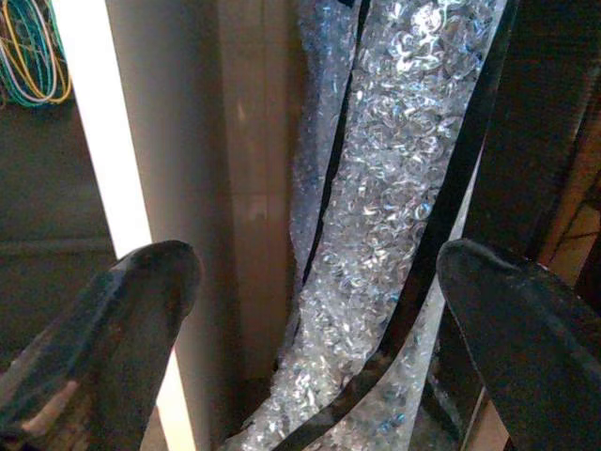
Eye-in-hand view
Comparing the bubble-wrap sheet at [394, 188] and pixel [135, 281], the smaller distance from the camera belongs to pixel [135, 281].
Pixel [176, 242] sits 10 centimeters from the camera.
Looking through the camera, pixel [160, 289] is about 8 centimeters away.
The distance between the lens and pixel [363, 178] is 14 centimeters.
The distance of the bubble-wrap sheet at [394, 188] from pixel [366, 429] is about 11 centimeters.
